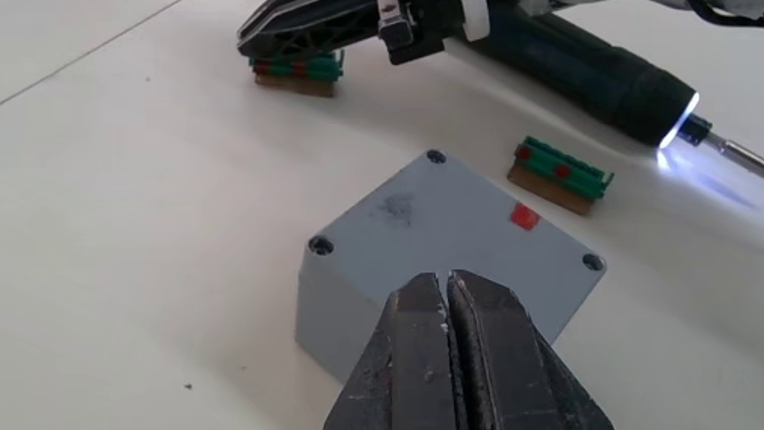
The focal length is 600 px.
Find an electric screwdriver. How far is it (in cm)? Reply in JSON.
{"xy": [575, 53], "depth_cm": 34.2}
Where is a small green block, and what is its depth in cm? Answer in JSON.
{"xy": [297, 71], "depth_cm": 31.3}
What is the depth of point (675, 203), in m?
0.323
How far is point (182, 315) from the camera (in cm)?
22.7
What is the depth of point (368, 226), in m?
0.196
